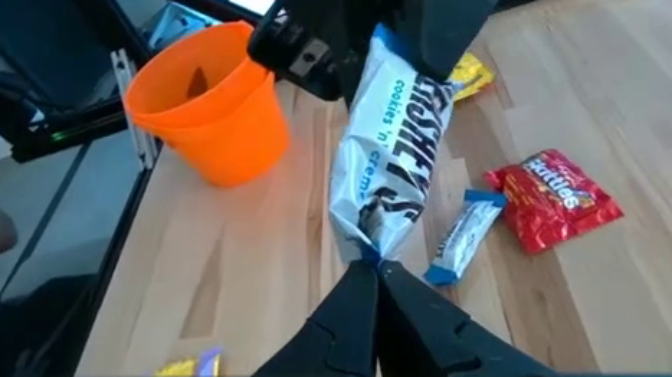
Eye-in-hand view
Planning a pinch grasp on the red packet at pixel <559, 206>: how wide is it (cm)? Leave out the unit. 6.9
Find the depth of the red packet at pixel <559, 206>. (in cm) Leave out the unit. 33.7
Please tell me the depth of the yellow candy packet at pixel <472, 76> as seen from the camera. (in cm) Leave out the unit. 46.8
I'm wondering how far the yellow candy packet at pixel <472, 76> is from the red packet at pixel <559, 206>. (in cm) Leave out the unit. 18.5
